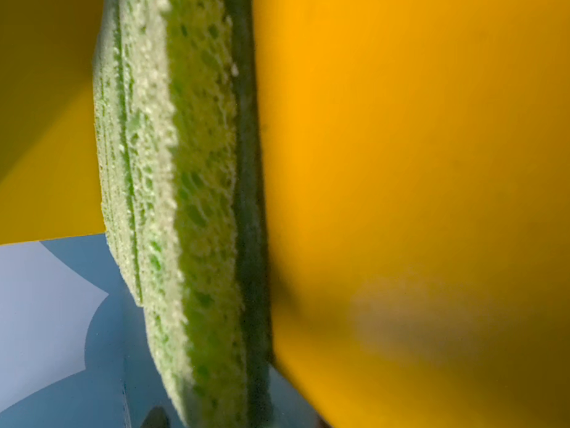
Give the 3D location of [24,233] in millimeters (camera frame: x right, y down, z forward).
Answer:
(-170, 12, 252)

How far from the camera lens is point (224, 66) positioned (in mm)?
76

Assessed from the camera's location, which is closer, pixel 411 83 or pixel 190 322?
pixel 411 83

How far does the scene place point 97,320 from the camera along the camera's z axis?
2.205 feet

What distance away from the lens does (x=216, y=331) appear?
79 millimetres

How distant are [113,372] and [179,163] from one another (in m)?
0.750

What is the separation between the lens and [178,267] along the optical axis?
3.06 inches

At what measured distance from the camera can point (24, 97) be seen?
24.0 cm

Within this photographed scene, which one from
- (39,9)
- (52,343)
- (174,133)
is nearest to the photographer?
(174,133)

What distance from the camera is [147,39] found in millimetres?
79

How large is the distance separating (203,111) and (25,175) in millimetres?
230

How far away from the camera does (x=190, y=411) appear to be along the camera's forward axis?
0.080 metres

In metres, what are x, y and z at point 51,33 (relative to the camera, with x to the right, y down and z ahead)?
(-0.149, -0.108, 0.242)

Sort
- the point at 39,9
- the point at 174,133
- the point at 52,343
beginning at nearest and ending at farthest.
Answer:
the point at 174,133 < the point at 39,9 < the point at 52,343

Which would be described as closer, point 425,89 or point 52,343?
point 425,89

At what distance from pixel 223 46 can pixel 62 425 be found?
816 millimetres

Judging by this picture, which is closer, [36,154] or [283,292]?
[283,292]

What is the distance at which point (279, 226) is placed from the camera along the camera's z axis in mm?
82

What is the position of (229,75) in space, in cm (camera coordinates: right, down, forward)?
(-1.1, -2.5, 7.6)

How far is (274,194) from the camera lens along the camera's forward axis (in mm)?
82

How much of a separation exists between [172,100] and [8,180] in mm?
231

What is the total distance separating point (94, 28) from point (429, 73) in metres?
0.269
